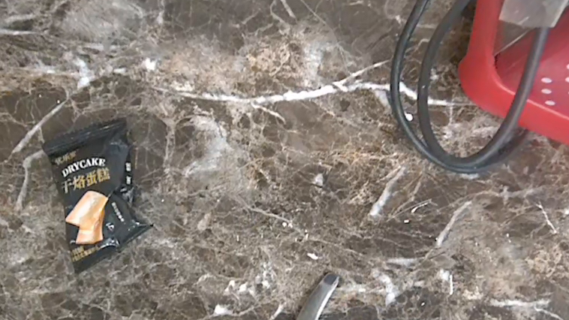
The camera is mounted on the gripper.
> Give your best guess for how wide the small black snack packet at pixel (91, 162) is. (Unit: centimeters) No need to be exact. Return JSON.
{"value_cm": 4}
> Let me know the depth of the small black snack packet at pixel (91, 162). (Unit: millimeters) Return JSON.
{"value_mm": 311}
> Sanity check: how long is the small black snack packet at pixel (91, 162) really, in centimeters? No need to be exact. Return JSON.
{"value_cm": 8}
